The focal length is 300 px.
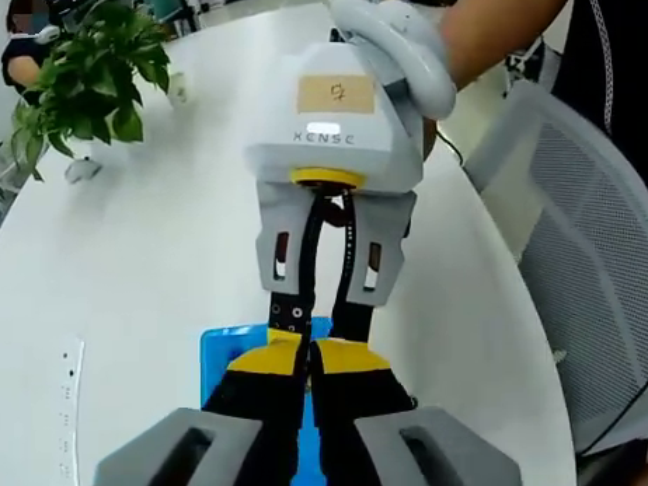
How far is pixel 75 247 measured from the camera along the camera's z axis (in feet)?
1.302

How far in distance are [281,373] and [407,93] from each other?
0.343 ft

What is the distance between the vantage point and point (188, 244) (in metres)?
0.374

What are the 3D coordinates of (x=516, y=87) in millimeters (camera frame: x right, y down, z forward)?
(252, -187, 279)

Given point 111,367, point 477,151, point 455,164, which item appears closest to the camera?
point 111,367

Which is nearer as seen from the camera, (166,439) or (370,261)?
(166,439)

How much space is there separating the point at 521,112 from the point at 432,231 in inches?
7.82

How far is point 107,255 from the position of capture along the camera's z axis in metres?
0.378

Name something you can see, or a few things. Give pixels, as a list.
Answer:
- mesh chair (609,250)

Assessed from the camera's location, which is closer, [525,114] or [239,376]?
[239,376]

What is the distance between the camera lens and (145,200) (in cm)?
43.7

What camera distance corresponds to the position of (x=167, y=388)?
10.40 inches

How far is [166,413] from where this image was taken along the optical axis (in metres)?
0.248

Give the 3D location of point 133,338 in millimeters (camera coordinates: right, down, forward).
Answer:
(-232, 127, 300)

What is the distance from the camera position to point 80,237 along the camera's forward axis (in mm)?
409

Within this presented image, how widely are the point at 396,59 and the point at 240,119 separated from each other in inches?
20.59

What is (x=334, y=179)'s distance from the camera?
96 mm

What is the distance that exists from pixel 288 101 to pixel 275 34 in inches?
42.53
